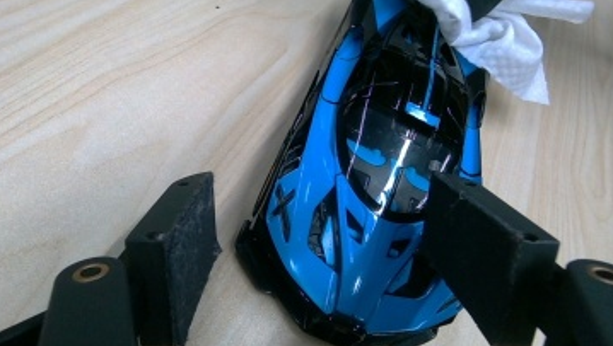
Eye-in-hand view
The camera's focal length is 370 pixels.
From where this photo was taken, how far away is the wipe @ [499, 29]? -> 16.0 centimeters
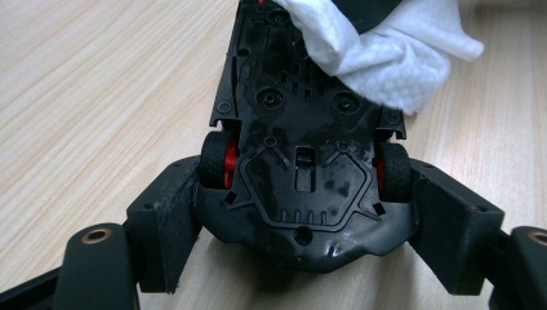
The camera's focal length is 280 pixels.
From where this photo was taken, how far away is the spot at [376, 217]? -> 7.5 centimeters
